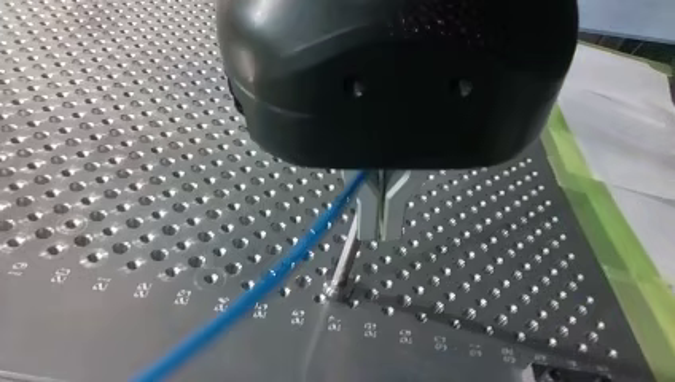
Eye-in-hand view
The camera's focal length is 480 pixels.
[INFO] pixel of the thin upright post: (346, 265)
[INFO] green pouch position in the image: green pouch not visible
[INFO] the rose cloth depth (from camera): no rose cloth in this image
